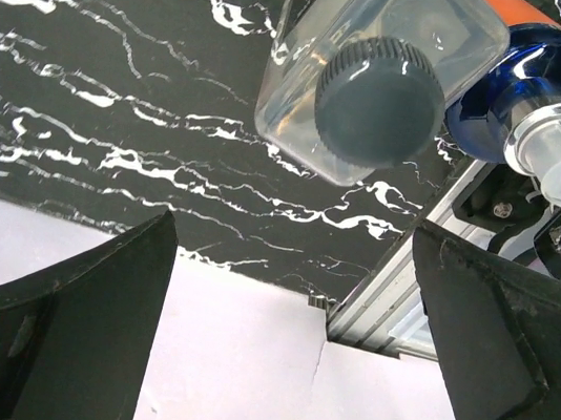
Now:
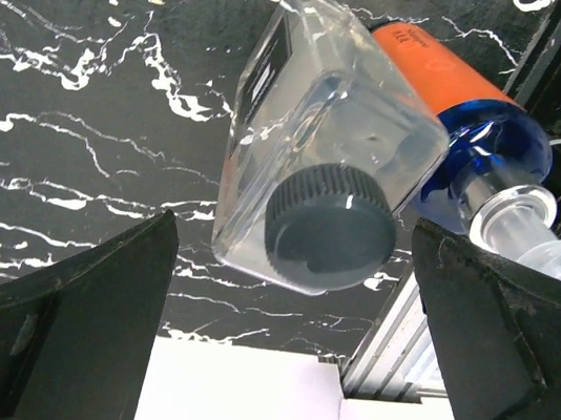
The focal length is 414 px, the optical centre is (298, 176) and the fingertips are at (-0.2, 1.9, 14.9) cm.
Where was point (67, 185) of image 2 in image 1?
[98, 80]
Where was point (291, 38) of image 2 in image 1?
out of view
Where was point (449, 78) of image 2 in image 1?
[507, 4]
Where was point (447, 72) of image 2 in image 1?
[505, 1]
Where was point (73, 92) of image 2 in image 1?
out of view
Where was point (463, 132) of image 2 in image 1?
[512, 53]
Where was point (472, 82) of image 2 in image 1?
[529, 11]
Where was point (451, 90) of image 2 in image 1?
[508, 13]
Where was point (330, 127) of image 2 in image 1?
[394, 4]
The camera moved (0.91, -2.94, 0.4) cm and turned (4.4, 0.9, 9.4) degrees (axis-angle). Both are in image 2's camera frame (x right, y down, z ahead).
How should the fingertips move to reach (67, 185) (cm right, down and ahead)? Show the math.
Same point in image 1: (98, 80)
Lens distortion: small
With the camera's turn undone = (98, 80) rotated by (-4.4, -0.9, -9.4) degrees = (82, 146)
Disparity in y = 146 - 185 = -39 px
Pixels from centre = 146 - 176 = -30 px
Depth = (focal length * move down - pixels from centre * move ahead) / disparity = (414 * (-2.94) - (-30) * 0.4) / (-39) = (-1217.16 - (-12)) / (-39) = -1205.16 / (-39) = 30.9 cm
Right of the camera = (x - centre x) * depth / focal length = (67 - 298) * 30.9 / 414 = -17.2 cm
Down from the camera = (y - centre y) * depth / focal length = (185 - 176) * 30.9 / 414 = 0.7 cm
Offset = (right, down, depth) - fingertips = (-17.2, 0.7, 30.9) - (-0.2, 1.9, 14.9) = (-17.0, -1.2, 16.0) cm
Between the fingers? no
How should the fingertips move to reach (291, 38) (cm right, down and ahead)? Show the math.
Same point in image 1: out of view, so can't triangulate
Depth ~ 16.3 cm
Right of the camera = (x - centre x) * depth / focal length = (291 - 298) * 16.3 / 414 = -0.3 cm
Down from the camera = (y - centre y) * depth / focal length = (38 - 176) * 16.3 / 414 = -5.4 cm
Offset = (right, down, depth) - fingertips = (-0.3, -5.4, 16.3) - (-0.2, 1.9, 14.9) = (-0.1, -7.3, 1.4) cm
Between the fingers? no
